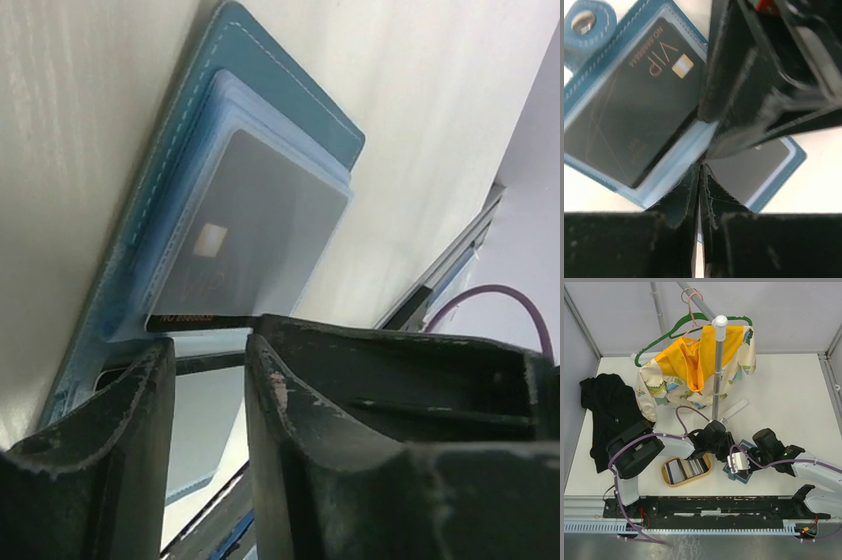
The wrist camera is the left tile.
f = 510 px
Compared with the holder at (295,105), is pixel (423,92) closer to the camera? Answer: no
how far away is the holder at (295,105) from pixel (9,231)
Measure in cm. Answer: 9.2 cm
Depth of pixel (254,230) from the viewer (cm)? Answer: 14.8 cm
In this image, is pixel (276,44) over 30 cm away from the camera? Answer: no
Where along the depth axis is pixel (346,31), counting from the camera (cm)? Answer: 16.1 cm
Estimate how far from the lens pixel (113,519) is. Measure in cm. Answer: 5.8 cm
